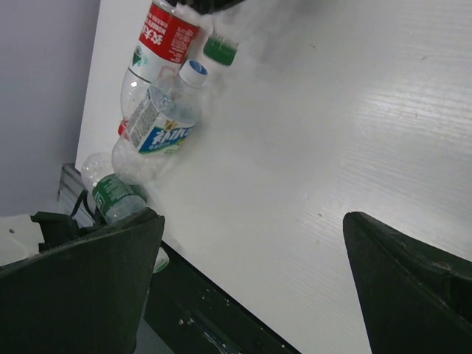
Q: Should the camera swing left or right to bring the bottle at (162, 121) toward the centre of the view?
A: left
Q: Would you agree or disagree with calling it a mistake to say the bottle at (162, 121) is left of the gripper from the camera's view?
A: disagree
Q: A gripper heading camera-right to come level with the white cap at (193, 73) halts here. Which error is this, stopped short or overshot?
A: overshot
